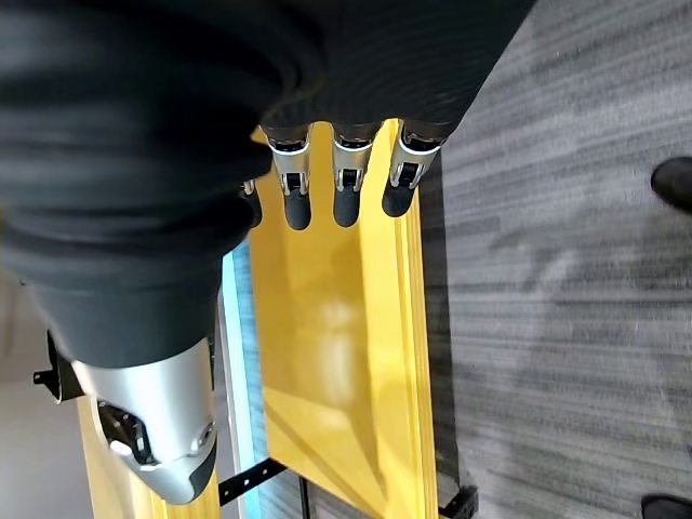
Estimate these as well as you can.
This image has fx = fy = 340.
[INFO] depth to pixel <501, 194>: 0.615 meters
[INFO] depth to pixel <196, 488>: 0.083 meters
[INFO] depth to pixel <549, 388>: 0.589 meters
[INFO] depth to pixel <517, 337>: 0.619 meters
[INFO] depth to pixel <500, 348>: 0.641 meters
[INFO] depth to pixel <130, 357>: 0.065 meters
